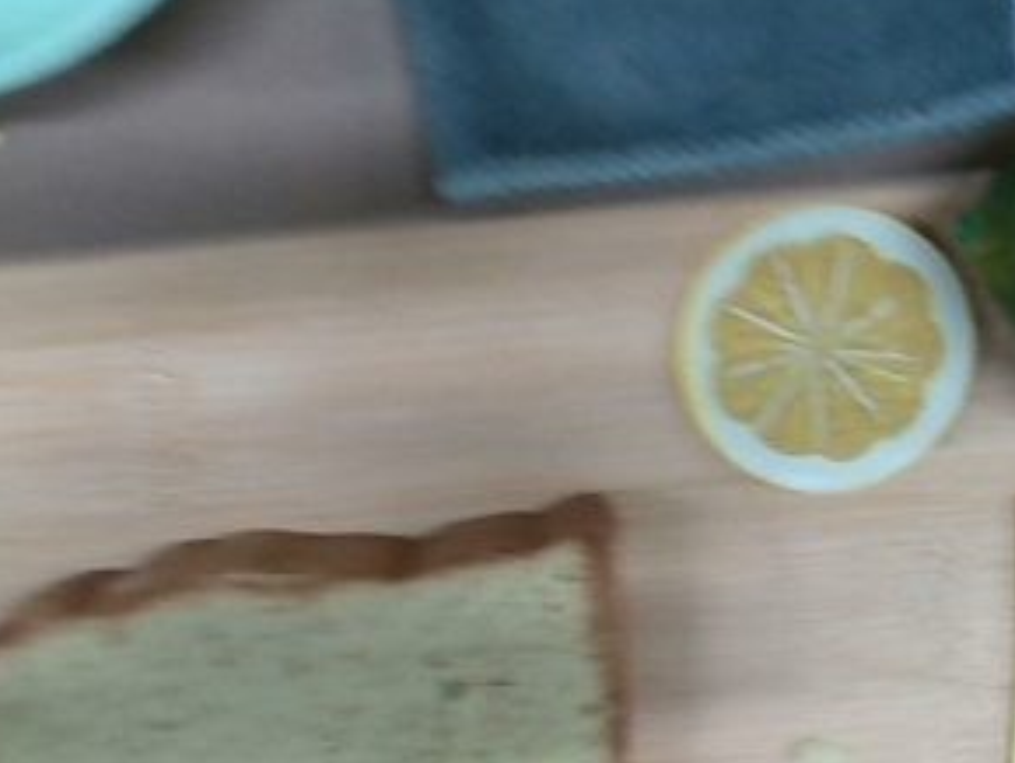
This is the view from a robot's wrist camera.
gripper opening for the lemon slice ... 6cm
